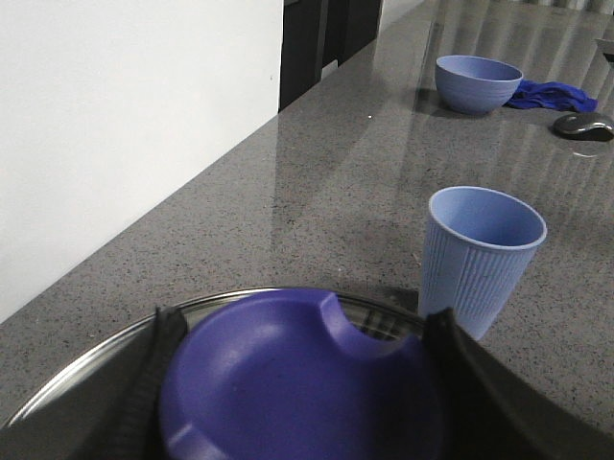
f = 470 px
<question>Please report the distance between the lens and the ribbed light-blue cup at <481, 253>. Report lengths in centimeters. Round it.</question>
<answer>31cm</answer>
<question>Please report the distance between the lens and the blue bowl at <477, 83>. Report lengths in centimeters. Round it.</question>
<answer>75cm</answer>
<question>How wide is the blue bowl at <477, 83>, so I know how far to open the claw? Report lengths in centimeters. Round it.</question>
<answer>13cm</answer>
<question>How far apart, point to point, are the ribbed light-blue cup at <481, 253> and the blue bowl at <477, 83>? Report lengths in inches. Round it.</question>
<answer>21in</answer>
